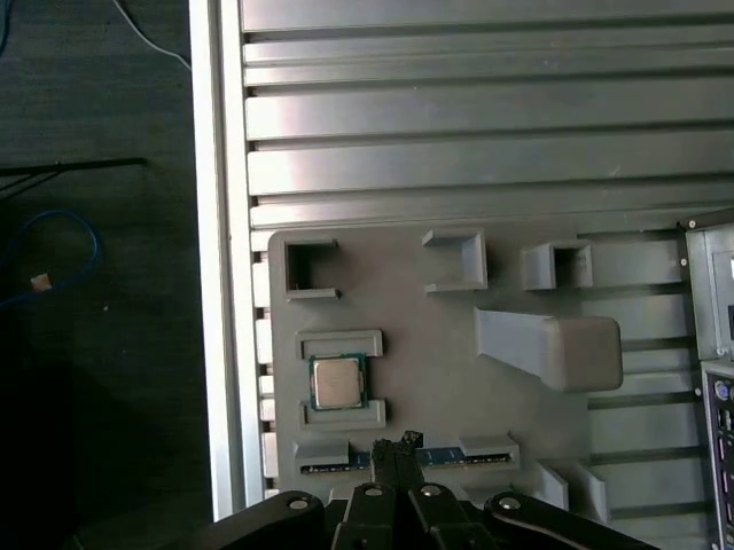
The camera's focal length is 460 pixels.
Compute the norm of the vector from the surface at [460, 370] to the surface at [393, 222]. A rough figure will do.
Around 11cm.

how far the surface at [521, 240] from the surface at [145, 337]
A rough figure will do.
Around 109cm.

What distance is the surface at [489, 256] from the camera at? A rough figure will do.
Around 32cm.

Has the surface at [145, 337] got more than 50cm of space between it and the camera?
Yes.

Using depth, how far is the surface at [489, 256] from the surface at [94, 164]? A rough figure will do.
Around 113cm.

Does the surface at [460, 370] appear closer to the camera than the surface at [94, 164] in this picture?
Yes.

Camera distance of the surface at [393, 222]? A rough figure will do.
Around 33cm.

